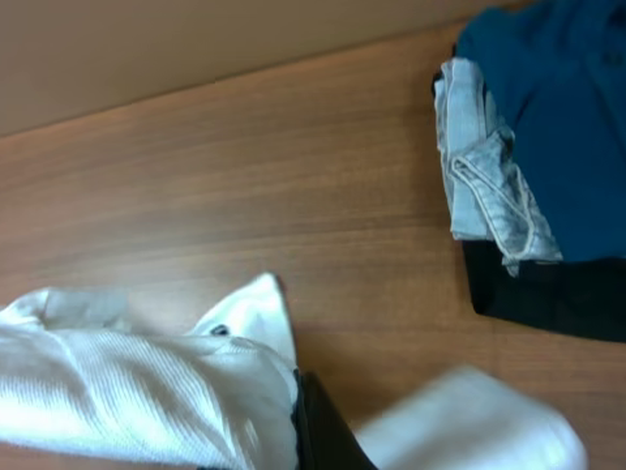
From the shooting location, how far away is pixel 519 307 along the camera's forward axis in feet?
1.133

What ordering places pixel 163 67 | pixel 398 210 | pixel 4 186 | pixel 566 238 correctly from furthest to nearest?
pixel 4 186 > pixel 163 67 > pixel 398 210 > pixel 566 238

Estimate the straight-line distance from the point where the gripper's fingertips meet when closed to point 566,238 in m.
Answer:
0.270

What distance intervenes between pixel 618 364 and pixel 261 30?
0.469 meters

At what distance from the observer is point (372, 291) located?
0.407 meters

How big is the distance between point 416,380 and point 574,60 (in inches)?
11.50

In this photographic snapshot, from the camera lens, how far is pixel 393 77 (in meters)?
0.480

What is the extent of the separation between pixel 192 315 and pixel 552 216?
1.155 ft

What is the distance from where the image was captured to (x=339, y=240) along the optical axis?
1.426ft

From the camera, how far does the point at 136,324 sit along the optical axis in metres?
0.474

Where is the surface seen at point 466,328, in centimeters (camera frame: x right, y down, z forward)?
(13.3, 8.1, 37.2)

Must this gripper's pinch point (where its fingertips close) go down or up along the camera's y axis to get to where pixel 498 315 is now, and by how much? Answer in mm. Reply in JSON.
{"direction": "down", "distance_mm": 31}

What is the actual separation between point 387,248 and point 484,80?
17.5 centimetres

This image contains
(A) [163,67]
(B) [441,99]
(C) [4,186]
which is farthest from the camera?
(C) [4,186]

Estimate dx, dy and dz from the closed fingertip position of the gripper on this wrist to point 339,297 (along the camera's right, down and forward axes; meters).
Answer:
(0.030, 0.026, 0.320)

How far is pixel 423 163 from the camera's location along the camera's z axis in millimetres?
435

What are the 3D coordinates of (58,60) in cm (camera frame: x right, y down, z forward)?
(-32.1, -21.9, 51.3)

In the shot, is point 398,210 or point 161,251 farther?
point 161,251

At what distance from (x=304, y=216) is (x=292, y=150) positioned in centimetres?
8.5

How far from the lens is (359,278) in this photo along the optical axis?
415 millimetres

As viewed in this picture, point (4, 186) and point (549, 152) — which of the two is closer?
point (549, 152)

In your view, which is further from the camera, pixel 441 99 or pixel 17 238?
pixel 17 238

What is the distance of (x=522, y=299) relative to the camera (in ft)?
1.132

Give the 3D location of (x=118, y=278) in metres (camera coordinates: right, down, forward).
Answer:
(-0.238, 0.053, 0.504)

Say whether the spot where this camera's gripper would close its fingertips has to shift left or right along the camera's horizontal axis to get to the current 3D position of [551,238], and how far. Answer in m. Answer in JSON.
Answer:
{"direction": "right", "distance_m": 0.175}

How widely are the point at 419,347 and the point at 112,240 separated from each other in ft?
1.280

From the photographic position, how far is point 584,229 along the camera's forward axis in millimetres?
293
